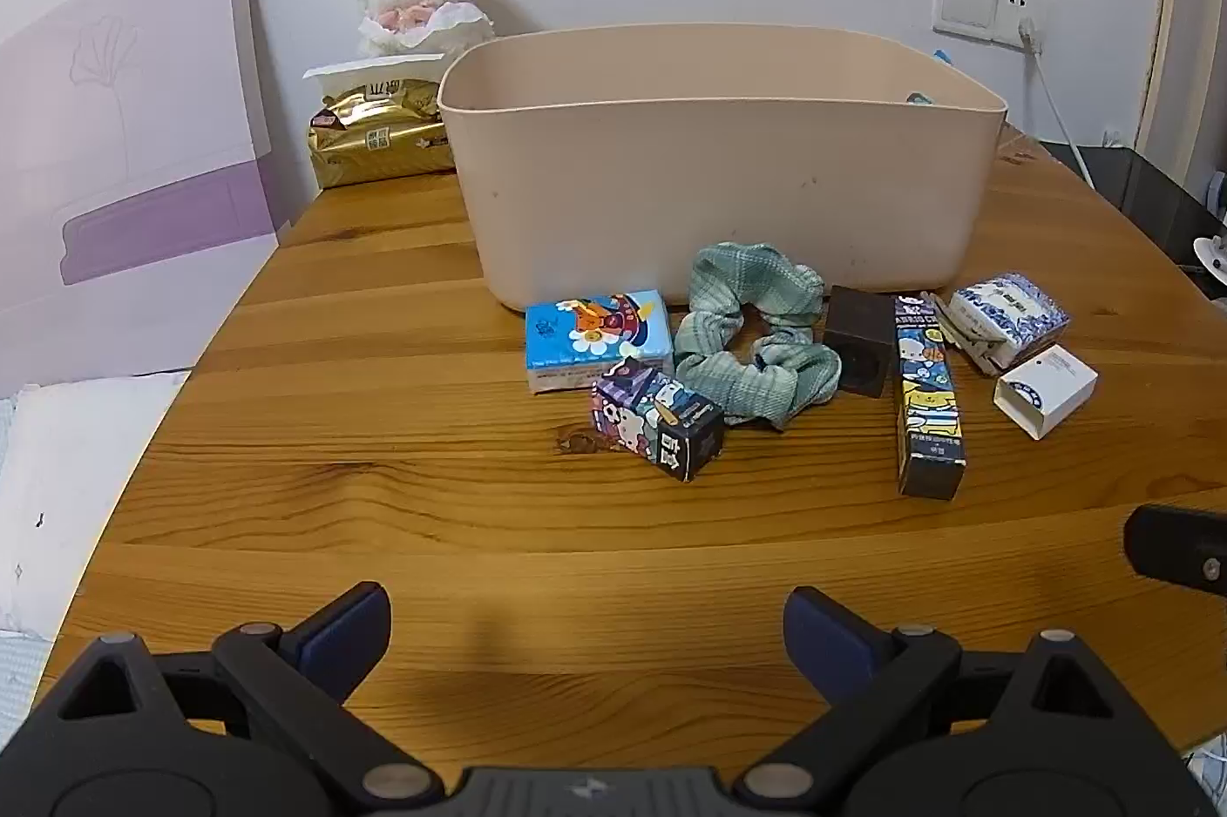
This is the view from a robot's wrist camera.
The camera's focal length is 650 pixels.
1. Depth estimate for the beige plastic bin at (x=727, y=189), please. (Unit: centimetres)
27.1
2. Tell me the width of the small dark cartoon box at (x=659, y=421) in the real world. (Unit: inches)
1.4
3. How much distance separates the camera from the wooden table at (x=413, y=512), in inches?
10.0
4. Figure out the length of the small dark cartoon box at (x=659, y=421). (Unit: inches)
2.3
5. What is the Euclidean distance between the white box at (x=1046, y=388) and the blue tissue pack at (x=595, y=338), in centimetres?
21.8
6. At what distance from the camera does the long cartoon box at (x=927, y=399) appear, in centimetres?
24.4
